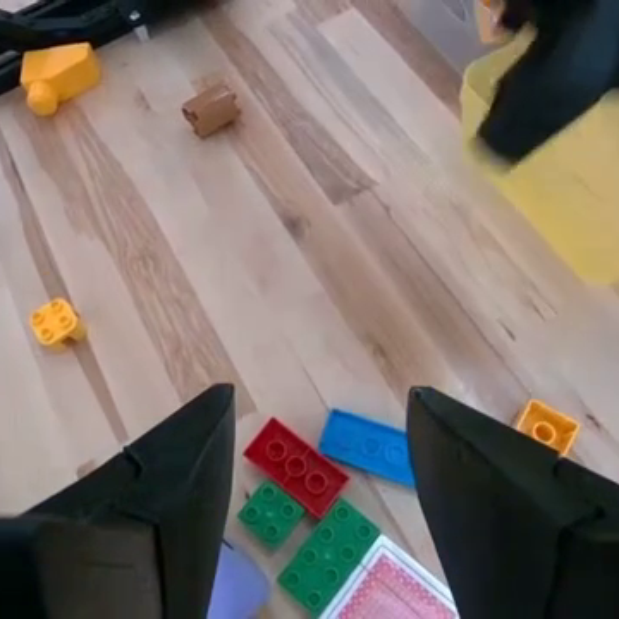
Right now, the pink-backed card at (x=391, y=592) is 10.5 inches from the gripper tips.
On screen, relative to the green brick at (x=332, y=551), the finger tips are higher.
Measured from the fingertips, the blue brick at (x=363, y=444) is 10.5 inches away.
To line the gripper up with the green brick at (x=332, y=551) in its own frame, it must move 7.8 inches down.
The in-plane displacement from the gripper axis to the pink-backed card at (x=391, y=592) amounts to 2.3 inches to the right and 8.4 inches down.
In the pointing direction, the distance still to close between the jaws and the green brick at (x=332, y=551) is 6.6 inches.
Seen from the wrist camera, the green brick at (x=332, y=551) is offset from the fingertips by 1.0 inches to the right.
